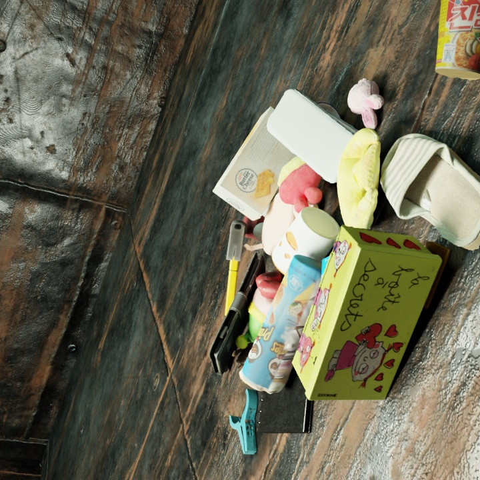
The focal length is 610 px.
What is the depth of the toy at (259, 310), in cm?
110.4
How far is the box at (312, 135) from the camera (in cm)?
108.1
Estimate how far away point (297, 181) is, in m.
1.081
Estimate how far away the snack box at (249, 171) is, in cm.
123.4
